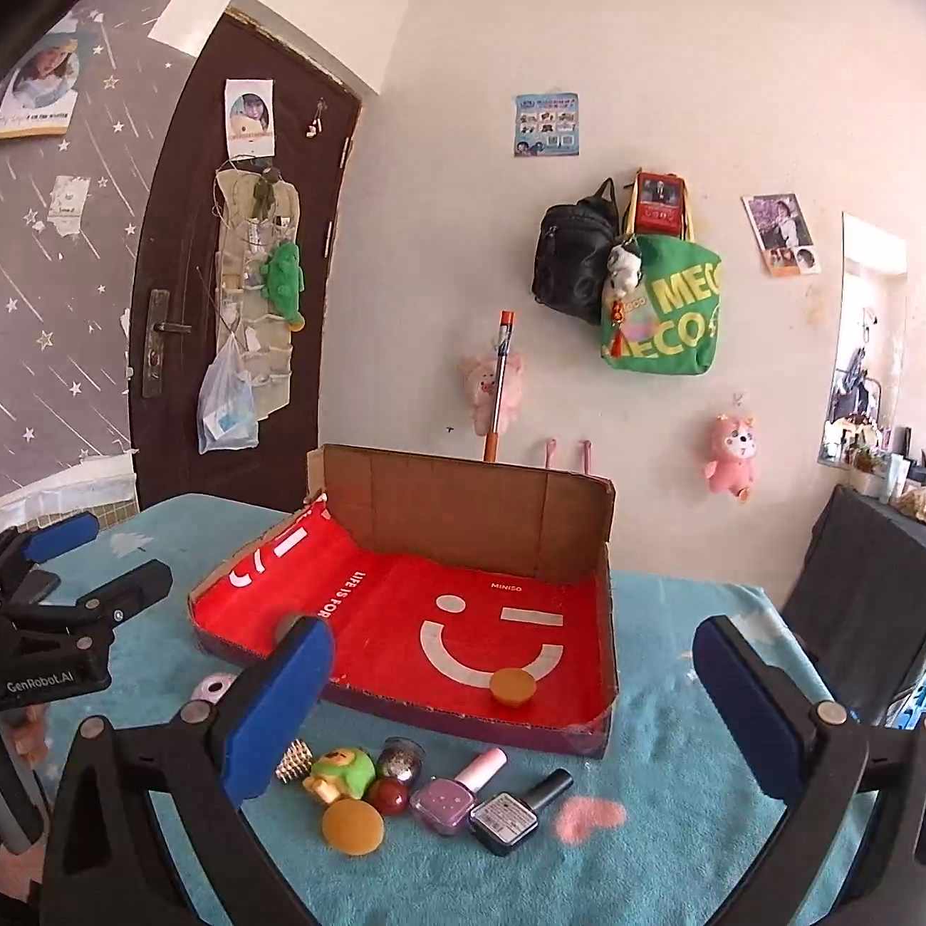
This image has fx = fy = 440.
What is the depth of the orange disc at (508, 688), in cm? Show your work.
Actual span ~ 3.7 cm
Edges: (488, 688), (536, 688)
Span in pixels = 536 - 488 = 48 px
Distance = focal length * actual span / span in pixels = 440 * 3.7 / 48 = 33.9 cm
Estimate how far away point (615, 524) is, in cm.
138.4
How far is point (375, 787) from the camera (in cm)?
21.5
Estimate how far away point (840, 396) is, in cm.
108.9
